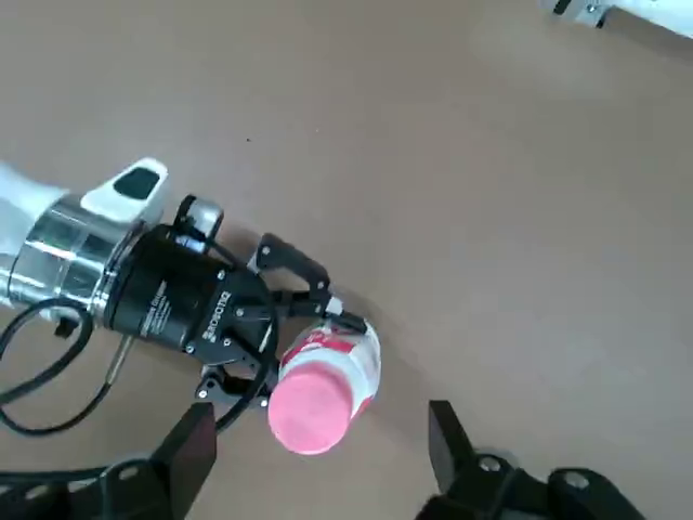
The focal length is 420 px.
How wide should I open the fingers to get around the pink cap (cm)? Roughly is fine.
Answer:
5
